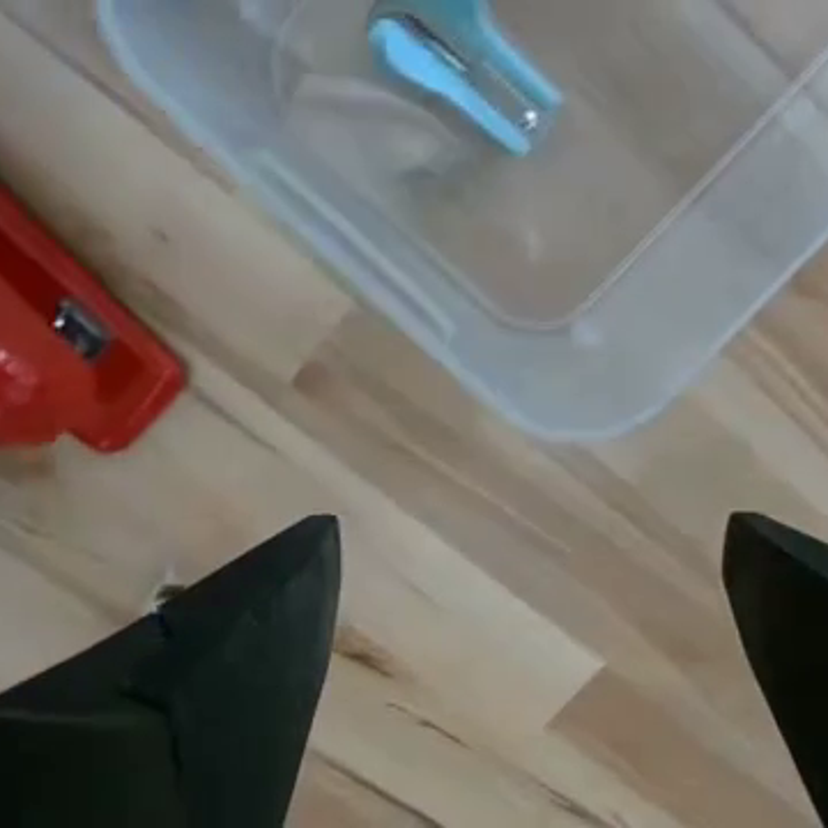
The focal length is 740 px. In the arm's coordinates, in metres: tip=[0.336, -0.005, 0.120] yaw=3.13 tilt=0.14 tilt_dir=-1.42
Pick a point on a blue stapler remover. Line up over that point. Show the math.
Blue stapler remover: at (442, 47)
Spot straight below the gripper: (517, 383)
Error right in the picture ≈ -0.021 m
Error up in the picture ≈ 0.094 m
Picture right, in the arm's axes = (cos(yaw), sin(yaw)) = (cos(3.13), sin(3.13)) = (-1.000, 0.012)
Picture up, in the arm's axes = (-sin(yaw), cos(yaw)) = (-0.012, -1.000)
Move = error right · picture right + error up · picture up = -0.021 · (-1.000, 0.012) + 0.094 · (-0.012, -1.000) = (0.020, -0.094) m
Target = tip + move = (0.336, -0.005) + (0.020, -0.094) = (0.356, -0.099) m
Length of the move = √(0.020² + (-0.094)²) = 0.096 m
Lined up already (within 0.02 m)? 0.096 ≥ 0.02, so no
